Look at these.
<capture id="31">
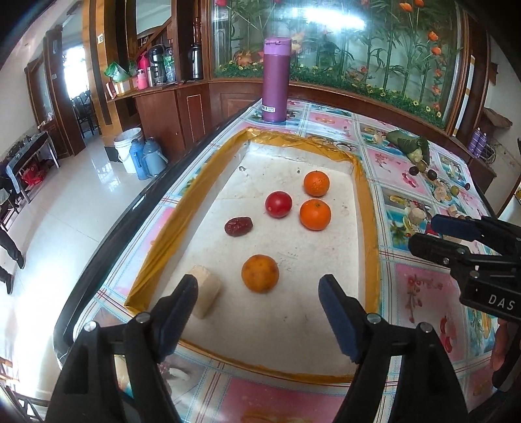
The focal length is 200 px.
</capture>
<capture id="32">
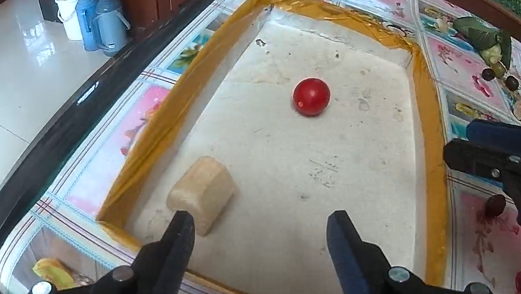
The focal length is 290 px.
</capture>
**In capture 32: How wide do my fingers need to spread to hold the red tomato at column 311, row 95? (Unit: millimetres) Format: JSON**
{"answer_mm": 31}

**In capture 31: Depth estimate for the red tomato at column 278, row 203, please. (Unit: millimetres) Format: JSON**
{"answer_mm": 218}

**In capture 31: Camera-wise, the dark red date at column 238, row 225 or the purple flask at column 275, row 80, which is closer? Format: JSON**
{"answer": "dark red date"}

